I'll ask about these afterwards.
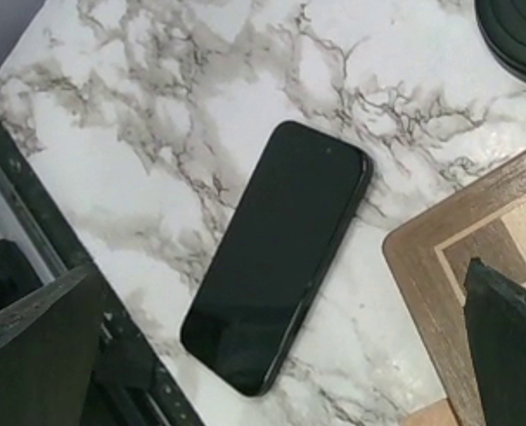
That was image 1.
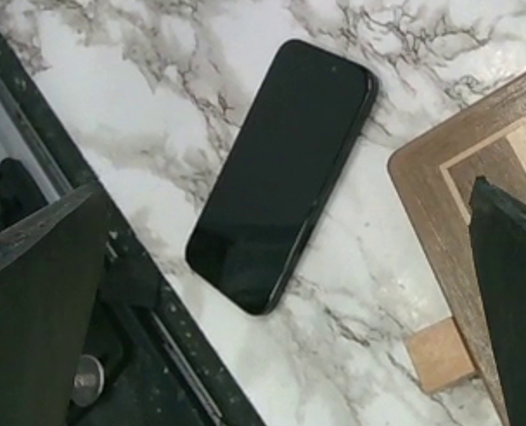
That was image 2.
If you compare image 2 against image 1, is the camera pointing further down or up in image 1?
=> up
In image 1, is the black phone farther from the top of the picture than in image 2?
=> yes
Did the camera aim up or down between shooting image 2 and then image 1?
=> up
